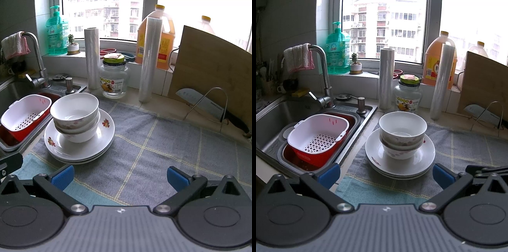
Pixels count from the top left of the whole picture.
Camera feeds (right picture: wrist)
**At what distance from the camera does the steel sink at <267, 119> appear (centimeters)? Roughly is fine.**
63 centimeters.

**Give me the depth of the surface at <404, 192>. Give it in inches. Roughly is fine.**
12 inches.

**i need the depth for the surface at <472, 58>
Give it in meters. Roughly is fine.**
0.43 meters.

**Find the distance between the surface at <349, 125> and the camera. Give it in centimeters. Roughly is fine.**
53 centimeters.

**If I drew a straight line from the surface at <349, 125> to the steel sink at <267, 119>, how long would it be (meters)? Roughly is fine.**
0.53 meters.

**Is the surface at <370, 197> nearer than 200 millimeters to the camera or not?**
No.

